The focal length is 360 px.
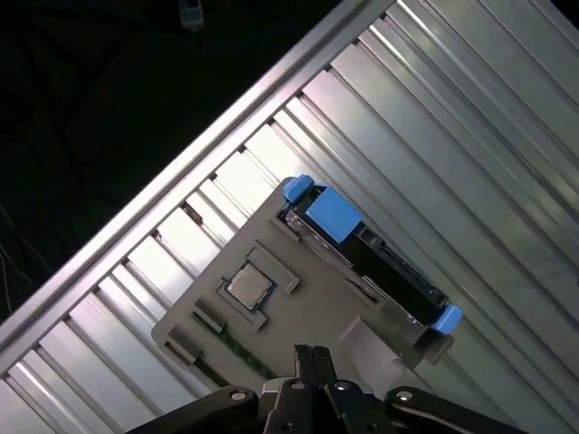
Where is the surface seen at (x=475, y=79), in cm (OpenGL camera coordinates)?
(19.1, 14.7, -36.5)

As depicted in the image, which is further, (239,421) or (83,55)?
(83,55)

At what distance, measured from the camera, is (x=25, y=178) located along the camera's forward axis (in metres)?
1.17

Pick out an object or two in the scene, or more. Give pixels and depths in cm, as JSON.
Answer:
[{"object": "disk", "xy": [362, 242], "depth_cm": 19.9}, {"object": "small processor chip", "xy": [250, 286], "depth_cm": 33.6}, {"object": "fixture plate", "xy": [272, 325], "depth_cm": 34.3}]

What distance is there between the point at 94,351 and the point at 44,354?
0.05m

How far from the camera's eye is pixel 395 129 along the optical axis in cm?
36.1

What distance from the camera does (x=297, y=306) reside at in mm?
345

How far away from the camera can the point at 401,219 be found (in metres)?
0.36

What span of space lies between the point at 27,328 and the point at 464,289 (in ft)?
1.42

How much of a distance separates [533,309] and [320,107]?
298mm

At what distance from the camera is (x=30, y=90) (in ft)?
3.82

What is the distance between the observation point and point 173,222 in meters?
0.35

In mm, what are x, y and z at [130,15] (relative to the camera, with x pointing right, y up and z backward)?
(-500, 649, -1114)

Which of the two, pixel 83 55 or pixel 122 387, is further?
pixel 83 55

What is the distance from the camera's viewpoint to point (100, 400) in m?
0.34

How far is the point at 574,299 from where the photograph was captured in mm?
362

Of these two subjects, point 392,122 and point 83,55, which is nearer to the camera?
point 392,122

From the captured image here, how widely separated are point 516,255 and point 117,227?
1.313 feet
